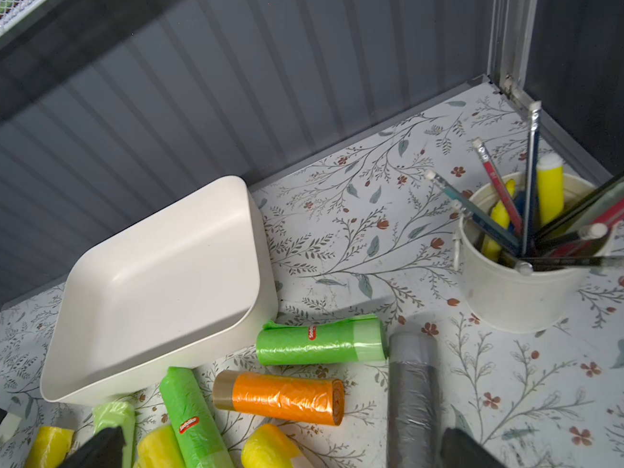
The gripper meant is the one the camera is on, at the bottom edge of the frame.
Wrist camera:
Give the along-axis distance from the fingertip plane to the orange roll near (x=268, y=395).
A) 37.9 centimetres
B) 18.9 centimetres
B)
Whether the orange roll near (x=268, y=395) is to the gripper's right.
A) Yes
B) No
B)
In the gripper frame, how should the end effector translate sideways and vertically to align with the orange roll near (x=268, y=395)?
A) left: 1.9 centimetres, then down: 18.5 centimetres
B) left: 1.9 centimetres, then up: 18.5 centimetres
A)
